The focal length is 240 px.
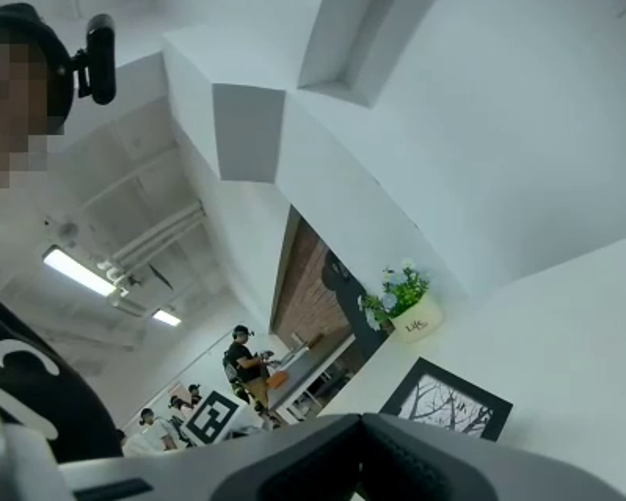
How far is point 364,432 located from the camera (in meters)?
0.080

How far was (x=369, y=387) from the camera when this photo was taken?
0.455 meters

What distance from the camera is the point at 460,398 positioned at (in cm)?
16.6

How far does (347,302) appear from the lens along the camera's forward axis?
3.551ft

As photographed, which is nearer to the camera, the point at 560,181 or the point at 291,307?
the point at 560,181

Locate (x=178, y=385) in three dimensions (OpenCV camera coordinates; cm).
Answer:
(-284.6, 252.6, 415.3)

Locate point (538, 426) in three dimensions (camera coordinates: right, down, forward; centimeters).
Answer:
(18.8, 14.4, 10.6)

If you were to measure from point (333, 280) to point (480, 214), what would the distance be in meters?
0.709

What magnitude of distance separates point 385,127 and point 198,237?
343.4 cm

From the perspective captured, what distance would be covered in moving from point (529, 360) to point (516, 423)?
8.6cm

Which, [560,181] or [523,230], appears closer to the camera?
[560,181]

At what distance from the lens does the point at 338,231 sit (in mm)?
766

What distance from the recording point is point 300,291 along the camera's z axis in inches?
81.12

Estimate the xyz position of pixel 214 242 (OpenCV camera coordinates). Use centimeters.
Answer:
(-143.5, -14.0, 350.7)

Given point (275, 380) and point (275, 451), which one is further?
point (275, 380)

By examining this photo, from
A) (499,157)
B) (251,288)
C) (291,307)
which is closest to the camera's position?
(499,157)

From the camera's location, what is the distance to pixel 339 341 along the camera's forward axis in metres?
1.401

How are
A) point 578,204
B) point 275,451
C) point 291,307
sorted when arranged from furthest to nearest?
point 291,307 → point 578,204 → point 275,451

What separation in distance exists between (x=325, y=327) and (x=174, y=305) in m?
3.614

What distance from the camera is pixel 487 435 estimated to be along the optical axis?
0.417 feet

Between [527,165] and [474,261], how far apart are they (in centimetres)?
26.3

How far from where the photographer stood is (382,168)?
0.542 metres

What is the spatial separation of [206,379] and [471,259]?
5169mm
